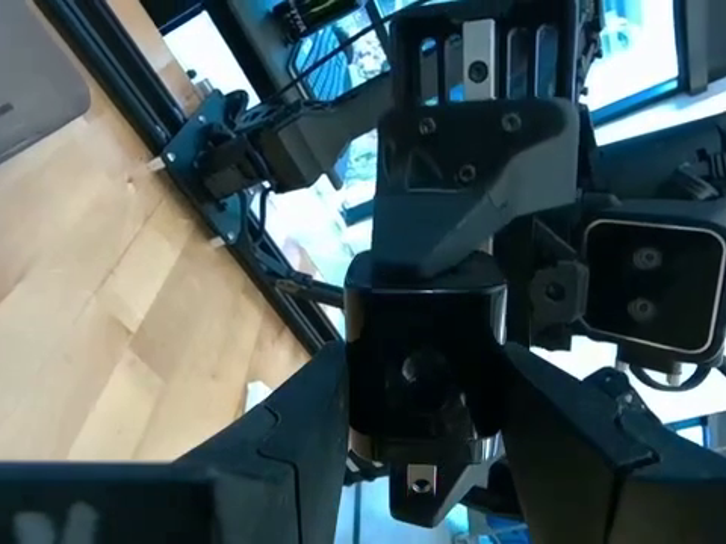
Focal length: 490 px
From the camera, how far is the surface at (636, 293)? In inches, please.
I'd estimate 6.7in.
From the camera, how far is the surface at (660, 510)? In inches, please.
I'd estimate 2.0in.
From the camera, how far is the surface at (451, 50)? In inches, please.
I'd estimate 6.1in.
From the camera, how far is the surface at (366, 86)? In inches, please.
I'd estimate 19.4in.
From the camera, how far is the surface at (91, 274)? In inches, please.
I'd estimate 15.3in.
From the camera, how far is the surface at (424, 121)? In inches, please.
I'd estimate 5.8in.
